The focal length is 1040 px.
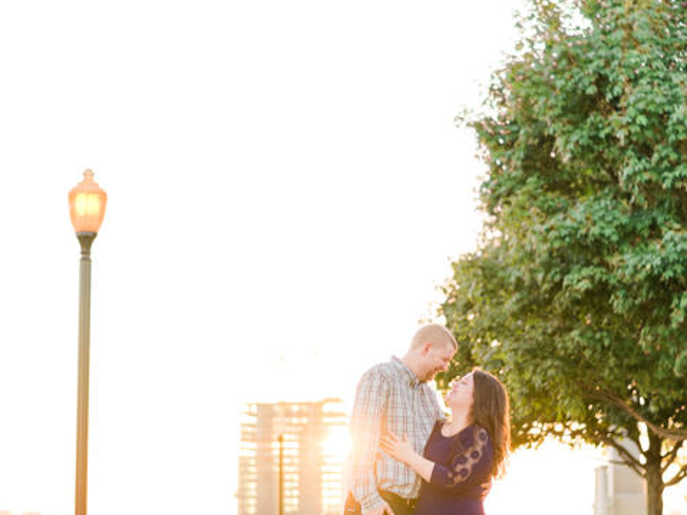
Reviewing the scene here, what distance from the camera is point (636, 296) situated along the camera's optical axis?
14.5 metres

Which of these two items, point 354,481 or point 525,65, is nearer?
point 354,481

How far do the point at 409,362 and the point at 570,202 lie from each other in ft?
34.1

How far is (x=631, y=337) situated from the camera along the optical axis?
1515 cm

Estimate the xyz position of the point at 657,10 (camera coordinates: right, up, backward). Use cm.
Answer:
(440, 346, -1428)

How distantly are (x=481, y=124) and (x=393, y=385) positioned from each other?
1210 cm

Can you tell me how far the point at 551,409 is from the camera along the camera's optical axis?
18423mm

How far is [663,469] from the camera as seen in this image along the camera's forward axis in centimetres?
2291

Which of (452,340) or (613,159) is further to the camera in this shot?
(613,159)

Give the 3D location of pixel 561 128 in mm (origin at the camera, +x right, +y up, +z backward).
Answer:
(3066, 1815, -14427)

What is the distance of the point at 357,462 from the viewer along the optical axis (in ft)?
16.4

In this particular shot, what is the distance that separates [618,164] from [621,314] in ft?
7.35

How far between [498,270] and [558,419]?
4.86 metres

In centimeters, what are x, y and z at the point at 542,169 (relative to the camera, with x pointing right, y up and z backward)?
(311, 136, -1603)

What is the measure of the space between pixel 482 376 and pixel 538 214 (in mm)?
10148

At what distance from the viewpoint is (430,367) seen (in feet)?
17.2

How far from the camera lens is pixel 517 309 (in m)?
15.7

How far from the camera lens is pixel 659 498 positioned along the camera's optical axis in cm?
2249

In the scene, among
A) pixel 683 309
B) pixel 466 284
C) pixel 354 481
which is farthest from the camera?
pixel 466 284

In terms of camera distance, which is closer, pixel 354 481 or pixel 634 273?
pixel 354 481

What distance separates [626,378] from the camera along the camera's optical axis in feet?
53.0

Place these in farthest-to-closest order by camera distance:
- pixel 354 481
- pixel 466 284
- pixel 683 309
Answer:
pixel 466 284 → pixel 683 309 → pixel 354 481

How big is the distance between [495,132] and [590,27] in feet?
7.38
